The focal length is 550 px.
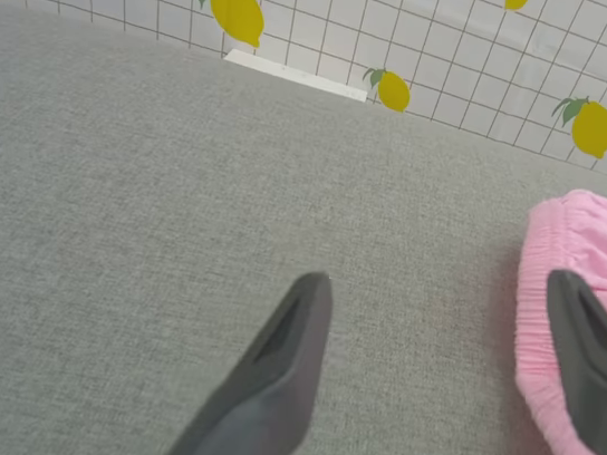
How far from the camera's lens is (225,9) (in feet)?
2.765

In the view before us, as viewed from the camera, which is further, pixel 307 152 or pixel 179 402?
pixel 307 152

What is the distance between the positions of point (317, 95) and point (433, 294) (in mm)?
193

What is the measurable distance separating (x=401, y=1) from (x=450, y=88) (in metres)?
0.149

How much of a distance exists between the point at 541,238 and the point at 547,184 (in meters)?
0.136

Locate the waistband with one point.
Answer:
(536,313)

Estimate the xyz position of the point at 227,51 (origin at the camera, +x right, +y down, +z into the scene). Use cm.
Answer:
(-11.3, -26.9, 88.0)

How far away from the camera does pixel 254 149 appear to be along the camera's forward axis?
29.0 cm

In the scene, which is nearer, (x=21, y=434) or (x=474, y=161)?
(x=21, y=434)

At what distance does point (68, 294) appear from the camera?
0.201 metres

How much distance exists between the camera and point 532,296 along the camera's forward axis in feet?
0.636

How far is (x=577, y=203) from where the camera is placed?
9.00 inches

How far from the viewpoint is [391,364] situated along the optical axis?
0.638 feet

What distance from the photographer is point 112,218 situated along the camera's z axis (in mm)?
233

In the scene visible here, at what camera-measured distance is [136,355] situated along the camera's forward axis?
0.186 metres

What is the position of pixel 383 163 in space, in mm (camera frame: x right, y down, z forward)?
(44, -37, 305)

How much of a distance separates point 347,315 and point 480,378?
56mm

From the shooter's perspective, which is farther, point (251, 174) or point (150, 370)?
point (251, 174)
